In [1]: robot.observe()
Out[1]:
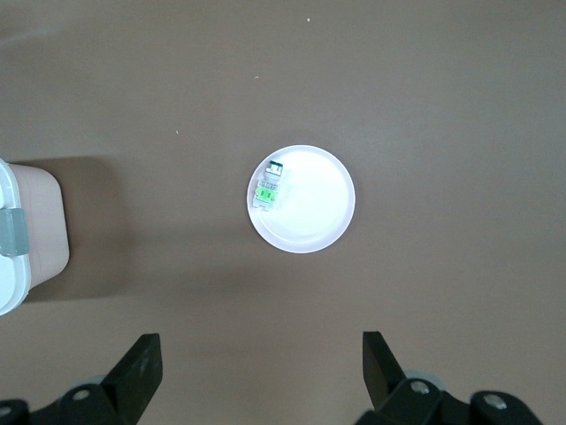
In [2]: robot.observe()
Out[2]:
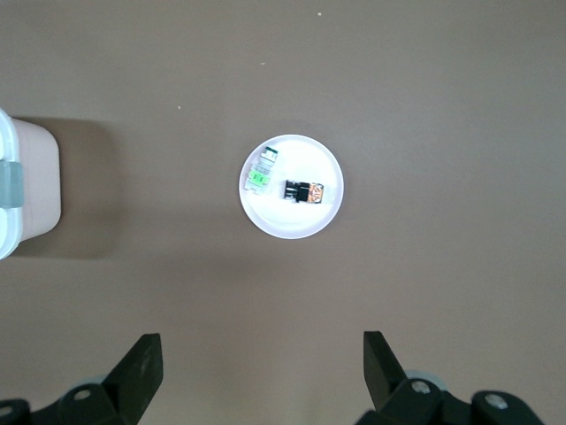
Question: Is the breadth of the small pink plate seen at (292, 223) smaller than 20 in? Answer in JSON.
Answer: {"value": true}

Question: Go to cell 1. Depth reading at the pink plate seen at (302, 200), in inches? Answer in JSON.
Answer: {"value_in": 23.6}

